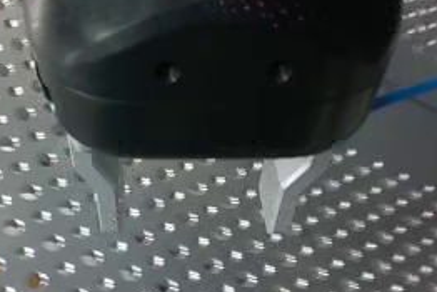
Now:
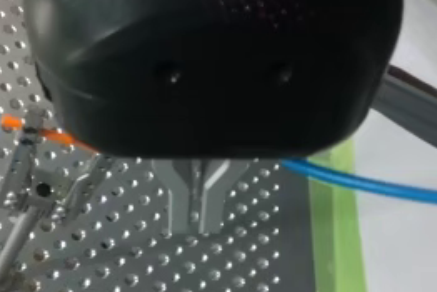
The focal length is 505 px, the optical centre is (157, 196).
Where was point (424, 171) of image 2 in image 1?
out of view
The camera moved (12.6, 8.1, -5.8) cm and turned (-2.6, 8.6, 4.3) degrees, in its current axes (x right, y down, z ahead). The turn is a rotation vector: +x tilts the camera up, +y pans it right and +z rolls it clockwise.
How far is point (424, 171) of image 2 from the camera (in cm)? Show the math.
In image 1: out of view, so can't triangulate
Depth ≈ 50.3 cm
